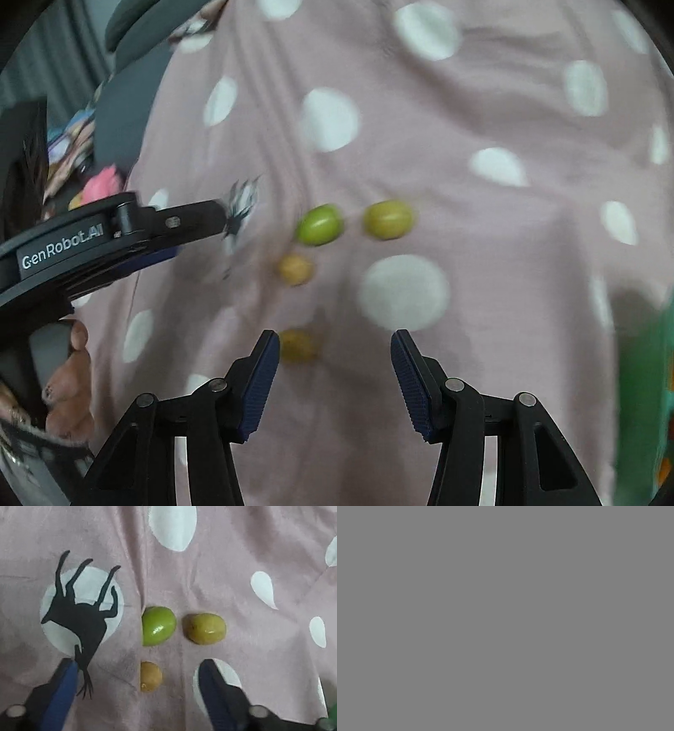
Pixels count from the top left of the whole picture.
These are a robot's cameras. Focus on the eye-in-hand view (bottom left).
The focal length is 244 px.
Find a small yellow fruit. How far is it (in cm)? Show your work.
Position in the image: (150, 676)
Edges: (151, 662), (151, 691)
Size in the image = 691 - 662 = 29 px
Real size ≈ 2.5 cm
Distance from the camera = focal length × real size / size in the image = 244 × 2.5 / 29 = 21.0 cm
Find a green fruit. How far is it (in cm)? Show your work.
Position in the image: (158, 625)
Edges: (158, 606), (160, 643)
Size in the image = √((160 - 158)² + (643 - 606)²) = 37 px
Real size ≈ 3.5 cm
Distance from the camera = focal length × real size / size in the image = 244 × 3.5 / 37 = 23.1 cm
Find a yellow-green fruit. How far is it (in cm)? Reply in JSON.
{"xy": [204, 629], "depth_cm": 24.2}
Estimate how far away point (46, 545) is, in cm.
18.8
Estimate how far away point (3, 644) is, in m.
0.167
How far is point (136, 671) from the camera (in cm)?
16.8
